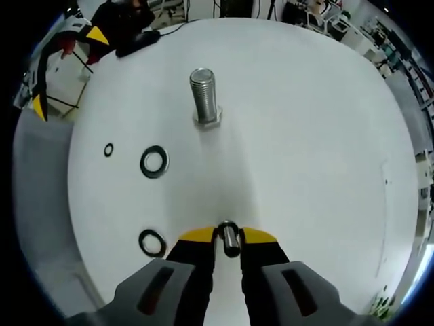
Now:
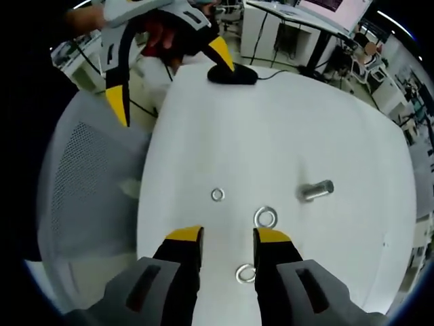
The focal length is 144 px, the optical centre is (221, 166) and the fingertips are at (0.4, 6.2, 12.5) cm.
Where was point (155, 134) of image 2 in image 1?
[76, 122]
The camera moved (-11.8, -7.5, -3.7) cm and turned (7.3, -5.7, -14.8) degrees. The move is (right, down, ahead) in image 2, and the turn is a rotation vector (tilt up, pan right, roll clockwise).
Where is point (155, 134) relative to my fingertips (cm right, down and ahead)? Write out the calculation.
Match in image 1: (76, 122)
Lens distortion: too large to triangulate
Depth by eye: about 23.7 cm
Right of the camera: about -11.9 cm
Down from the camera: about -5.7 cm
Offset = (right, down, depth) - fingertips = (-11.9, -5.7, 23.7) - (0.4, 6.2, 12.5) = (-12.3, -11.9, 11.2) cm
Is that point where the fingertips would close? no
